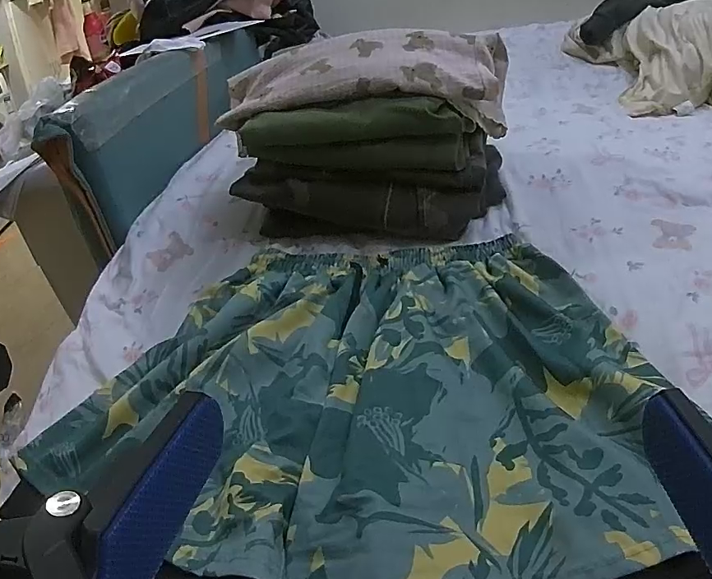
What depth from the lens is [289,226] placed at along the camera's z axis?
0.616m

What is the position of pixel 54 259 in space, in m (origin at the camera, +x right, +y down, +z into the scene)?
(-0.652, -0.051, 0.948)

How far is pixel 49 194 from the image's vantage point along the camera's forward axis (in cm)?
81.4

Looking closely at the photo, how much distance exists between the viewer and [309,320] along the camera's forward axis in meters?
0.469

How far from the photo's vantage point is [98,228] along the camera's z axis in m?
0.629

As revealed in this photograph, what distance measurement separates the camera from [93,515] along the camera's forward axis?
0.071m

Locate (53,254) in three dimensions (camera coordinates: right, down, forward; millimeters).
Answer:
(-647, -60, 937)

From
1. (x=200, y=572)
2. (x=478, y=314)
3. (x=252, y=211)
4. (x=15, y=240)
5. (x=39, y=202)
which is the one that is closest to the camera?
(x=200, y=572)

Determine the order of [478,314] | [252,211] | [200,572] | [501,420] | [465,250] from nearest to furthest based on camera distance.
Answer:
[200,572] < [501,420] < [478,314] < [465,250] < [252,211]

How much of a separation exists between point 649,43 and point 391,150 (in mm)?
746

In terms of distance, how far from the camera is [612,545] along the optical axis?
0.776ft

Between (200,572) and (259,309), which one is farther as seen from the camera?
(259,309)

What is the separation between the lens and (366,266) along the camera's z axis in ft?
1.697

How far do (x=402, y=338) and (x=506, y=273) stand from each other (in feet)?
0.395

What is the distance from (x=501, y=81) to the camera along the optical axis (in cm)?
54.8

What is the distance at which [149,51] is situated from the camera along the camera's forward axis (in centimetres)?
88.7

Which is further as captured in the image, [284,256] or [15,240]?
[15,240]

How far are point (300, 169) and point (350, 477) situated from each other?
368 mm

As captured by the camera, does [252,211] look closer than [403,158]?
No

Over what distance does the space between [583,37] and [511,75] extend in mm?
271

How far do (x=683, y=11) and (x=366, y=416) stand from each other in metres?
1.047

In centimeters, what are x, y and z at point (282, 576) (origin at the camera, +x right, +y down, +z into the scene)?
(-4.7, 16.2, 25.3)

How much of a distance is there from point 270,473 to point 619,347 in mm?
277
